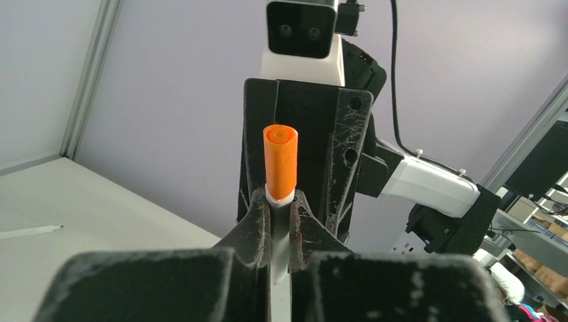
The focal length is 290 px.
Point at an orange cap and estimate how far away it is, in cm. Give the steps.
Location: (280, 134)
Edge pixels: (265, 162), (297, 162)
Span in the image = 297 - 265 = 32 px
Actual span ≈ 1.2 cm
Depth = focal length · actual span / span in the image = 290 · 1.2 / 32 = 10.9 cm
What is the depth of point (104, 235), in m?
0.598
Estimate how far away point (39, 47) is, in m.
0.587
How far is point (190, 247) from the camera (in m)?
0.694
